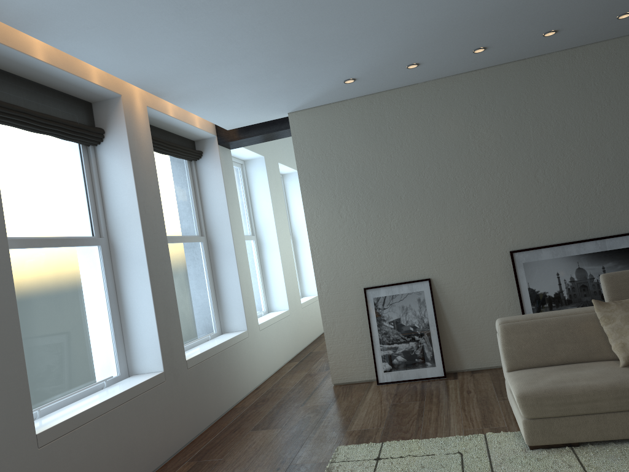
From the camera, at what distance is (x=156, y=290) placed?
4.57 meters

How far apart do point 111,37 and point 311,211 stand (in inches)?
115

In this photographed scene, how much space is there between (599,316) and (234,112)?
380 centimetres

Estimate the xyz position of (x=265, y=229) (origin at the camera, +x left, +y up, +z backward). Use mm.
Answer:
(735, 97, -8194)

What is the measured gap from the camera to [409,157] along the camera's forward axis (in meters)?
5.67

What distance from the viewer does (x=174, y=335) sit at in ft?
15.5

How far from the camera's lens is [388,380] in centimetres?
555

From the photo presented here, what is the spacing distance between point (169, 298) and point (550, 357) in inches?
121

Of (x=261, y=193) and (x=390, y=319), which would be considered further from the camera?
(x=261, y=193)

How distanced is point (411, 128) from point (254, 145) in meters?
2.86

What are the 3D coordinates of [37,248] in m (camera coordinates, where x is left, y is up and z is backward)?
(1.93, -0.09, -3.79)

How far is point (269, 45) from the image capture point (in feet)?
13.2

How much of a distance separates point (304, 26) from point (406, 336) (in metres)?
3.23

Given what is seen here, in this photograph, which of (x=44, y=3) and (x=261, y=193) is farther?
(x=261, y=193)

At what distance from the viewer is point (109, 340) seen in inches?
173

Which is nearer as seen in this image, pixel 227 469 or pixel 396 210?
pixel 227 469

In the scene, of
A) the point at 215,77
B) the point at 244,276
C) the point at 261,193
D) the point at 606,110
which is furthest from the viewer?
the point at 261,193

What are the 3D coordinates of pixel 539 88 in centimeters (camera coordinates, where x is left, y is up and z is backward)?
(-222, 145, -537)

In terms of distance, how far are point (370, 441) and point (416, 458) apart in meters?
0.55

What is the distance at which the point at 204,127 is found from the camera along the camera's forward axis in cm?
616

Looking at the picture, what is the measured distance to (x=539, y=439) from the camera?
131 inches

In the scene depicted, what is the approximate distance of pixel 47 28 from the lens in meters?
3.22

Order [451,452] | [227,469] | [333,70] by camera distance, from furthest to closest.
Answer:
[333,70], [227,469], [451,452]
